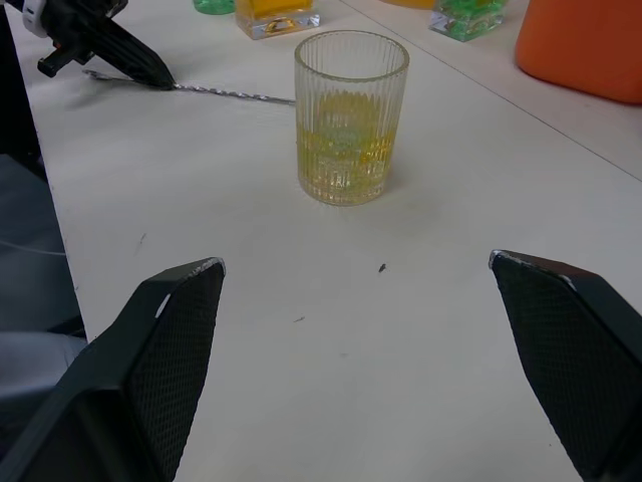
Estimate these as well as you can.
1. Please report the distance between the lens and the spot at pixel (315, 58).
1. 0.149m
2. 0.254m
2.
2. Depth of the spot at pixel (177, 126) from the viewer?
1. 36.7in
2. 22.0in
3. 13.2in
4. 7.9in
3.
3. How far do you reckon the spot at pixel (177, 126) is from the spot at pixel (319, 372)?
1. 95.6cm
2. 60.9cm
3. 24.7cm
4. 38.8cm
3.
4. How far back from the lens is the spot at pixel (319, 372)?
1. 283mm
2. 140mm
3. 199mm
3.
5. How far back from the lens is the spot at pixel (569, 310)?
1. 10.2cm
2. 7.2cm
2.
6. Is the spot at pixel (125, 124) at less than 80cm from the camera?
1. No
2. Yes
2.
